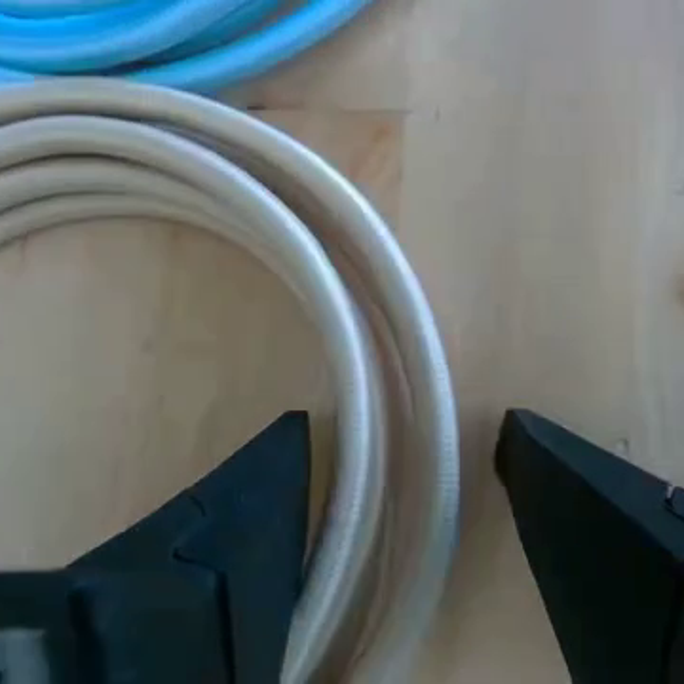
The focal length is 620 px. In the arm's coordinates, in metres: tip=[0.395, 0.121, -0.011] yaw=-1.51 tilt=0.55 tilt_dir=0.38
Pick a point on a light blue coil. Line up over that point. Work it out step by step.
Light blue coil: pixel (181, 44)
Where the gripper would land: (426, 443)
Error right in the image: about -0.046 m
Error up in the image: about 0.075 m
Image right, in the arm's axes = (cos(yaw), sin(yaw)) = (cos(-1.51), sin(-1.51)) = (0.061, -0.998)
Image up, in the arm's axes = (-sin(yaw), cos(yaw)) = (0.998, 0.061)
Move = error right * image right + error up * image up = -0.046 * (0.061, -0.998) + 0.075 * (0.998, 0.061) = (0.072, 0.050) m
Goal = tip + move = (0.395, 0.121) + (0.072, 0.050) = (0.467, 0.171) m
Distance to move = sqrt(0.072^2 + 0.050^2) = 0.088 m
Lined up before the move (within 0.02 m)? 0.088 >= 0.02, so no
